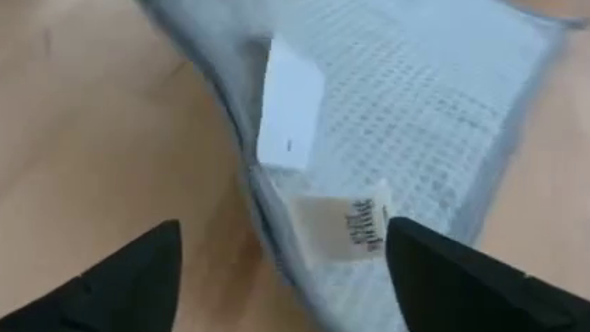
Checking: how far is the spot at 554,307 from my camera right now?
0.069 m
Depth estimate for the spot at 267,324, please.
0.152 m
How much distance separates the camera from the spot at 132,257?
0.079 m
